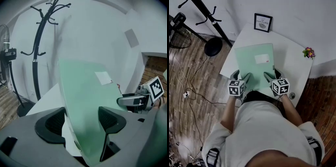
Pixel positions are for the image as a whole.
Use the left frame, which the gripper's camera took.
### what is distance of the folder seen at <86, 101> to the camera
Roughly 0.092 metres.

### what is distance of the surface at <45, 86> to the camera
Roughly 0.608 metres.

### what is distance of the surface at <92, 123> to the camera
Roughly 0.076 metres.

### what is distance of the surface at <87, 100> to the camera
Roughly 0.093 metres.

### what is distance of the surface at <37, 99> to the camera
Roughly 0.448 metres.

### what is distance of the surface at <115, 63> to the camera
Roughly 0.547 metres.

